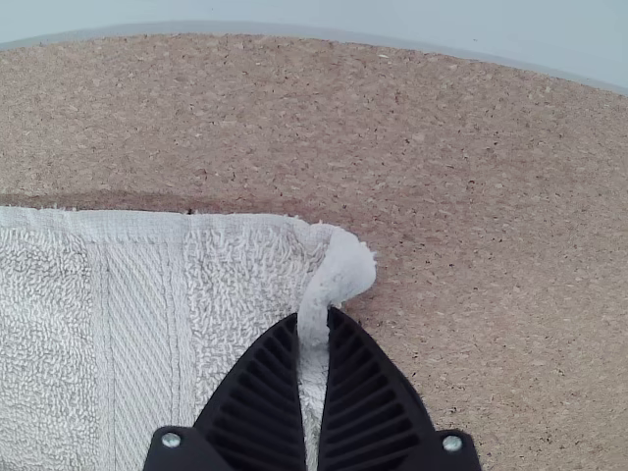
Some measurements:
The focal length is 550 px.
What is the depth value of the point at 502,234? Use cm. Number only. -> 12.7
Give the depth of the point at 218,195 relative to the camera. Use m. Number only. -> 0.126
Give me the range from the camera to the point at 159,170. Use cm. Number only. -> 12.6
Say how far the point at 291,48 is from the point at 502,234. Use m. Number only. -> 0.070
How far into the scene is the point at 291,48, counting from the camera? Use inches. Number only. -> 5.0
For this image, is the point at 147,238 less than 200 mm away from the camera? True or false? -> True.
